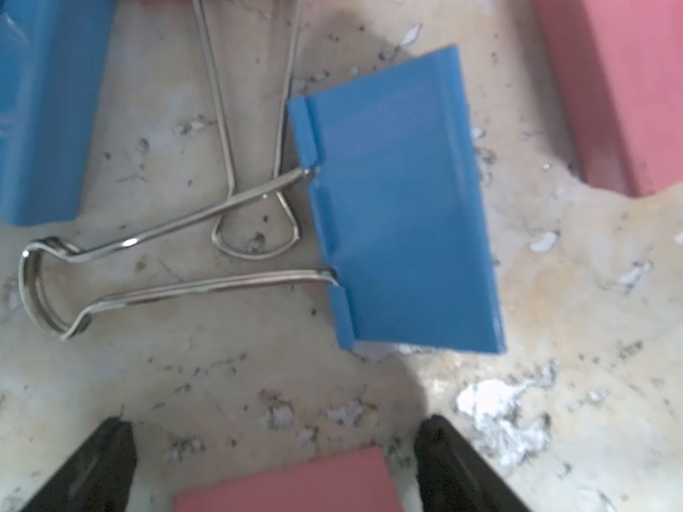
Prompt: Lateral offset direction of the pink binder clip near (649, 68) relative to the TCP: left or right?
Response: Right.

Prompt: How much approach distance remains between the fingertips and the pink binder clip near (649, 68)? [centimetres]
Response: Roughly 1.5 cm.

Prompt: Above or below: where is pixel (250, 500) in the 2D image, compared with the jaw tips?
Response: Below.

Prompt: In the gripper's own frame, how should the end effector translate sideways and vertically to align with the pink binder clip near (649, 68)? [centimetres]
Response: Right: 6.8 cm / up: 7.5 cm.

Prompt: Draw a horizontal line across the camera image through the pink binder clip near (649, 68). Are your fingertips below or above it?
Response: Below.

